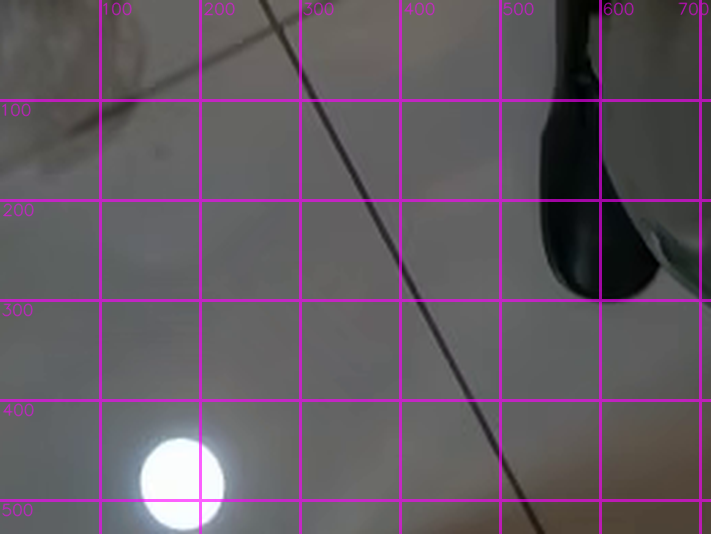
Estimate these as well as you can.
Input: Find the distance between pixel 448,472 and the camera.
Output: 24.0 in.
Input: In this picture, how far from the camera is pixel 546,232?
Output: 23.9 in.
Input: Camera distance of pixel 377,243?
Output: 24.5 in.
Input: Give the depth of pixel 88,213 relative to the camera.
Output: 24.7 in.
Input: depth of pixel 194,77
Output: 24.7 in.
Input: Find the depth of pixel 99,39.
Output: 24.6 in.
